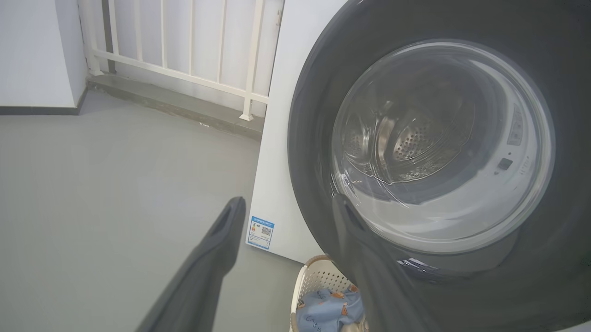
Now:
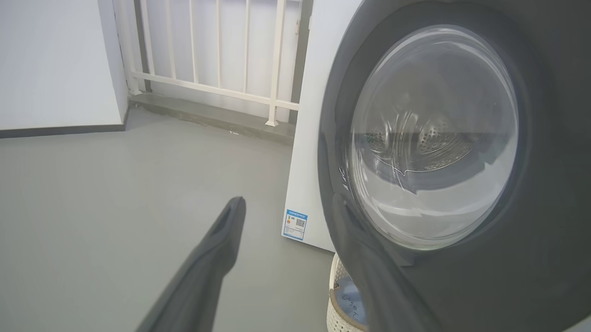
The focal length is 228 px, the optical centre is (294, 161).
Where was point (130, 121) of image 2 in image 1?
[86, 105]
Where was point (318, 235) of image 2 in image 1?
[285, 245]
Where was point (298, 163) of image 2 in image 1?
[265, 166]
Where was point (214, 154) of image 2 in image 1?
[180, 147]
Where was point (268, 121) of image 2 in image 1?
[242, 115]
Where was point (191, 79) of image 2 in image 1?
[159, 63]
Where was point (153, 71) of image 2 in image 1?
[117, 51]
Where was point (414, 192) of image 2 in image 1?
[389, 204]
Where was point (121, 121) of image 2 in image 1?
[74, 104]
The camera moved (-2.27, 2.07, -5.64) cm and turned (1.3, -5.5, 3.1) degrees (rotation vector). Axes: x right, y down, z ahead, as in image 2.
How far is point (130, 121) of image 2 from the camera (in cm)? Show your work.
Same point in image 1: (86, 105)
Lens distortion: too large to triangulate
Depth ≈ 131.8 cm
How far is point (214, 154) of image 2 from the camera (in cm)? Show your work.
Same point in image 1: (180, 147)
Lens distortion: small
Without the rotation = (180, 147) rotated by (-1.3, 5.5, -3.1) degrees = (206, 158)
Shift in x = 206 - 214 = -8 px, too small to triangulate
Depth ≈ 110.7 cm
